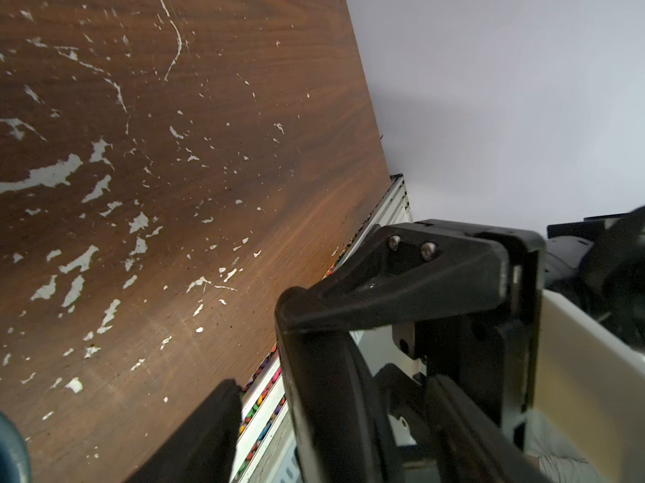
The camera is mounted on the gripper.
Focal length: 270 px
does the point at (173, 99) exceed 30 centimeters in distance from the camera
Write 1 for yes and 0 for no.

0

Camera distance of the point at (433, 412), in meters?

Approximately 0.095 meters.

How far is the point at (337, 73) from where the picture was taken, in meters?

Its depth is about 0.465 meters.

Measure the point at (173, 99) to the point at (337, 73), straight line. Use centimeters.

It's about 32.2 centimeters.

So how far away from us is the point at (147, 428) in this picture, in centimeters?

The camera is 20.1 centimeters from the point at (147, 428).

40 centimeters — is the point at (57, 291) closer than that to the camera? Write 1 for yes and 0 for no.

1

